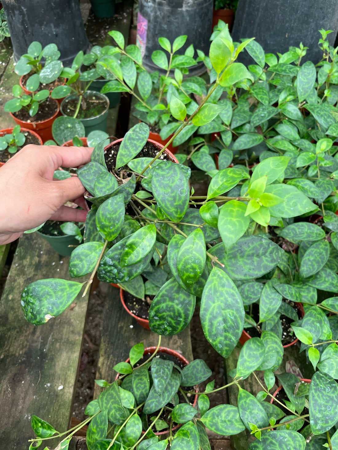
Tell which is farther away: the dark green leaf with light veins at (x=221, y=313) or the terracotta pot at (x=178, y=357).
The terracotta pot is farther.
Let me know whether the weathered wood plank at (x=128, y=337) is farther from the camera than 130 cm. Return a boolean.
False
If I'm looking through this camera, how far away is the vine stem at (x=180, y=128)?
Roughly 40.2 cm.
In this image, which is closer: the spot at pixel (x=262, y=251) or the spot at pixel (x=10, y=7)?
The spot at pixel (x=262, y=251), by the look of it.
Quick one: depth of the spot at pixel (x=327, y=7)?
It's about 69.8 cm away.
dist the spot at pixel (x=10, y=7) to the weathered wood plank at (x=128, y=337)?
Close to 66.4 cm.
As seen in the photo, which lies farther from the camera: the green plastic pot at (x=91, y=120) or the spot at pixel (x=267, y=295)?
Probably the green plastic pot at (x=91, y=120).
